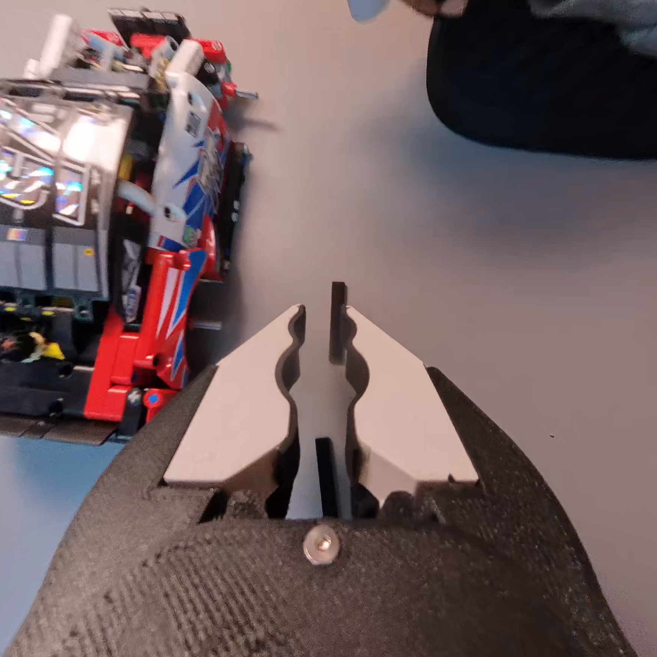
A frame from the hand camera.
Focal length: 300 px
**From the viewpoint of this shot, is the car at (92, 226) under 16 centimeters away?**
yes

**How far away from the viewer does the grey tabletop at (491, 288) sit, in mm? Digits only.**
189

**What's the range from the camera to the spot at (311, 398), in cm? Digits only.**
17.5

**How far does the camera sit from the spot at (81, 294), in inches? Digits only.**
4.9

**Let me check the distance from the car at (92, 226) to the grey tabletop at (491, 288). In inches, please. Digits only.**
8.1

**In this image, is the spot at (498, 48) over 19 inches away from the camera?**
no

